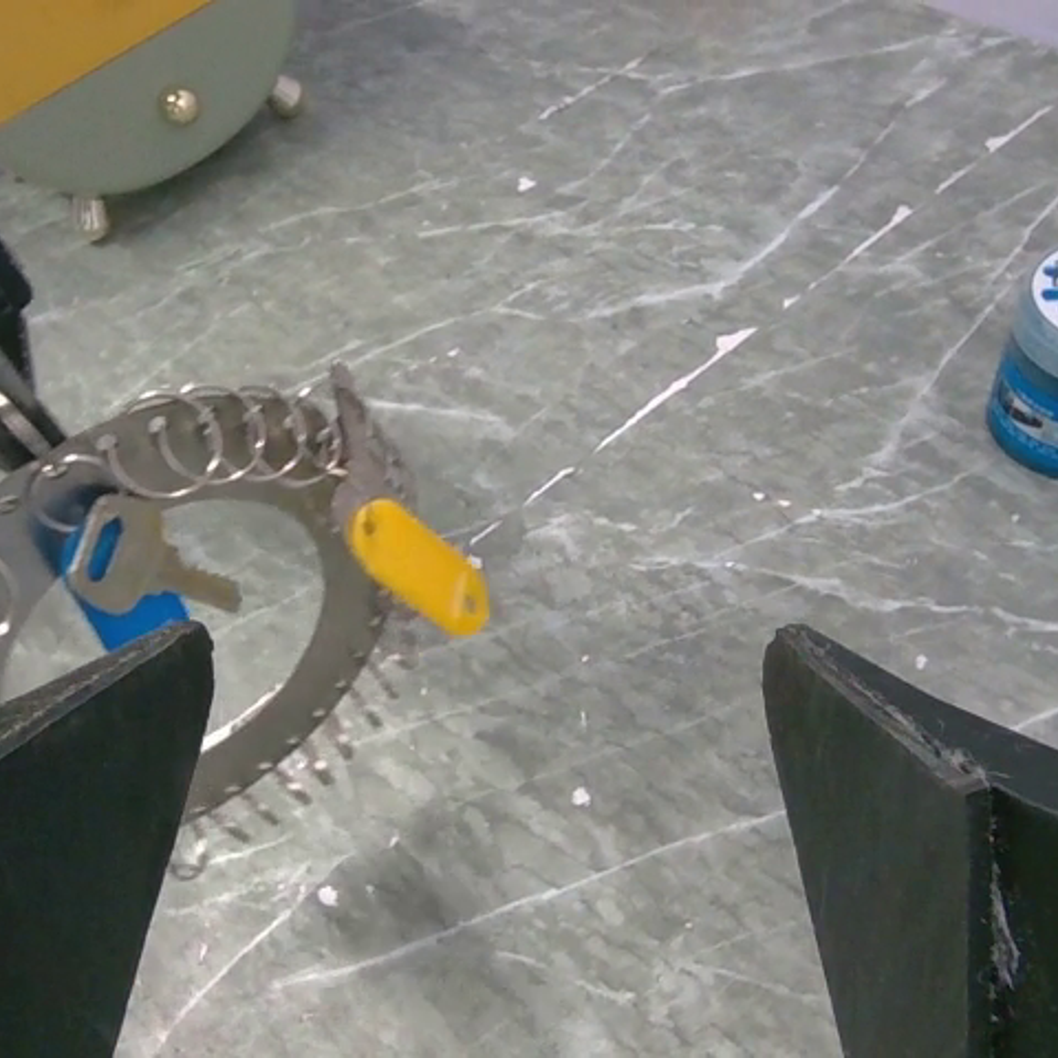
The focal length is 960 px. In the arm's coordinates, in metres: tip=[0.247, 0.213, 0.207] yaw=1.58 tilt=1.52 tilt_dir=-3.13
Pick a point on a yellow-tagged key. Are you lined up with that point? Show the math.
Yellow-tagged key: pixel (413, 563)
Spot straight below the gripper: (622, 954)
Error right in the image ≈ -0.029 m
Error up in the image ≈ 0.050 m
Image right, in the arm's axes = (cos(yaw), sin(yaw)) = (cos(1.58), sin(1.58)) = (-0.009, 1.000)
Image up, in the arm's axes = (-sin(yaw), cos(yaw)) = (-1.000, -0.009)
Move = error right × image right + error up × image up = -0.029 × (-0.009, 1.000) + 0.050 × (-1.000, -0.009) = (-0.050, -0.029) m
Target = tip + move = (0.247, 0.213) + (-0.050, -0.029) = (0.197, 0.184) m
Length of the move = √((-0.050)² + (-0.029)²) = 0.058 m
Lined up (within 0.02 m)? 0.058 ≥ 0.02, so no
